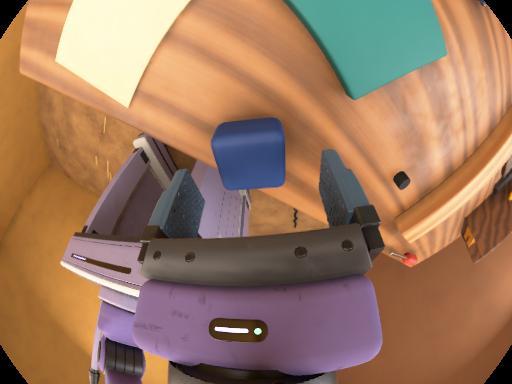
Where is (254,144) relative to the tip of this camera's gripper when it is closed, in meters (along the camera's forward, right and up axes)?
(0.000, -0.001, 0.025)

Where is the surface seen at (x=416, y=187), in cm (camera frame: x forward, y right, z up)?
(21.0, 26.1, 0.7)

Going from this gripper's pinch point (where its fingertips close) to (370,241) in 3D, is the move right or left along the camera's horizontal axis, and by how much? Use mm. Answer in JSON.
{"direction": "right", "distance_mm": 48}

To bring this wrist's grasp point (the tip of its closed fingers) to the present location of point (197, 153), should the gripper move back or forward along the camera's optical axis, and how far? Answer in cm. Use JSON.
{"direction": "forward", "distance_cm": 5.1}

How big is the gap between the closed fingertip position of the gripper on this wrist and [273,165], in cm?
2.3

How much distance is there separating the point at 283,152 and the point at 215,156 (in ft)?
0.180

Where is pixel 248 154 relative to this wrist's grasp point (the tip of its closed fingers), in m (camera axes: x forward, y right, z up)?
(0.007, -0.006, 0.019)

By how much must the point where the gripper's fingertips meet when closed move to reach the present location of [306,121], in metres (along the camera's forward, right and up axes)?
(0.023, 0.047, 0.055)

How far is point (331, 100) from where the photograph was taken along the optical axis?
0.136m

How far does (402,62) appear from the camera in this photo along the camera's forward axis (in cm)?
8.3

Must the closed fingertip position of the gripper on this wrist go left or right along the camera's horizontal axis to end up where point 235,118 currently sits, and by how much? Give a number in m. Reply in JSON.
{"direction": "left", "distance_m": 0.019}

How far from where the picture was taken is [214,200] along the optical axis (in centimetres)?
59.8

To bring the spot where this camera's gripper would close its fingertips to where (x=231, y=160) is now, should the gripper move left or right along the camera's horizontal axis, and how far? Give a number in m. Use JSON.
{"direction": "left", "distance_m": 0.020}

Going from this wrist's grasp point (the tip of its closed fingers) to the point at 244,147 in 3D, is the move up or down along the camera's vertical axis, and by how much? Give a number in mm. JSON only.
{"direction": "up", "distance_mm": 24}

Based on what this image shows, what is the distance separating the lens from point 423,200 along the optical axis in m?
0.223

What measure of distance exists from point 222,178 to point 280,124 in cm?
6.9

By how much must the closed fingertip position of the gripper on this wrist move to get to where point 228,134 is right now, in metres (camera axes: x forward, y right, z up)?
(0.001, -0.021, 0.034)

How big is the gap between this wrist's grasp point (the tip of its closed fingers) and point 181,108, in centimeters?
9.7

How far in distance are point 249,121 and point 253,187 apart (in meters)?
0.059

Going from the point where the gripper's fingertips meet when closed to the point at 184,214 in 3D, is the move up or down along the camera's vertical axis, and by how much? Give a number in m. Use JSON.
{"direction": "down", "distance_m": 0.025}
